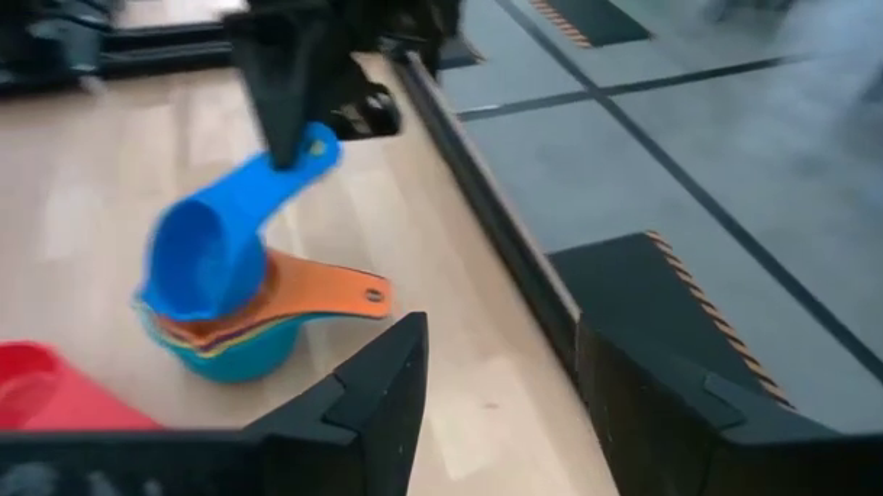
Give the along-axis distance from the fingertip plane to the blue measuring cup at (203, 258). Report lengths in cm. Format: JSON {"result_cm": 14.4}
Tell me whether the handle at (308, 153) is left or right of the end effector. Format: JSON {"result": "left"}
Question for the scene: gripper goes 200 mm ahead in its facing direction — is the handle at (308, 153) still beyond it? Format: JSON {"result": false}
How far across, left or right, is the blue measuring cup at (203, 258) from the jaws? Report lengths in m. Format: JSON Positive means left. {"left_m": 0.153}
